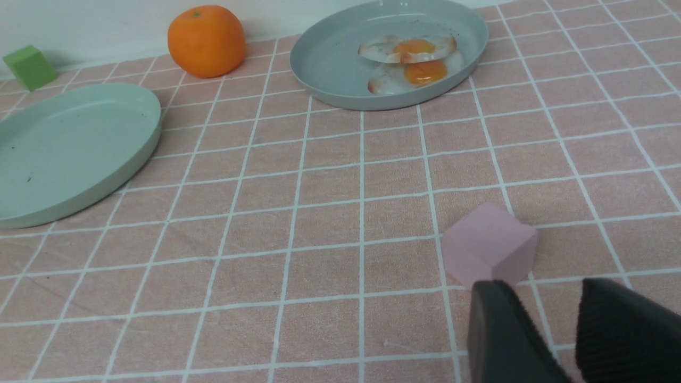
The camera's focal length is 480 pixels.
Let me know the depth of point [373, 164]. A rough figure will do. ~37 cm.
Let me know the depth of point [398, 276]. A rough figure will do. ~29 cm.
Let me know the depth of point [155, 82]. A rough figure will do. ~52 cm.
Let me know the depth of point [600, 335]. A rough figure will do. ~10 cm.
